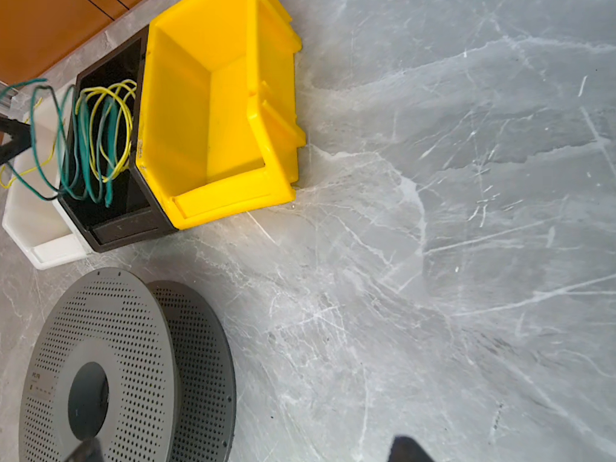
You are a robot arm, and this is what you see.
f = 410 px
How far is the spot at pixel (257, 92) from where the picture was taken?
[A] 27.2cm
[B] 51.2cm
A
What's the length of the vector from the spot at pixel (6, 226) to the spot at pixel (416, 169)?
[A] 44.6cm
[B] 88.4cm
A
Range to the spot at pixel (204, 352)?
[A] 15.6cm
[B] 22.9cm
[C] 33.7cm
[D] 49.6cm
C
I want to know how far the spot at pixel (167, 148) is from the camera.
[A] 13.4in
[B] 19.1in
A
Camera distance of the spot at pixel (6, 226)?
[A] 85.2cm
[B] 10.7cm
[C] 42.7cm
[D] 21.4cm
C
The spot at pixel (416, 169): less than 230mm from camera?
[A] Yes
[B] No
B
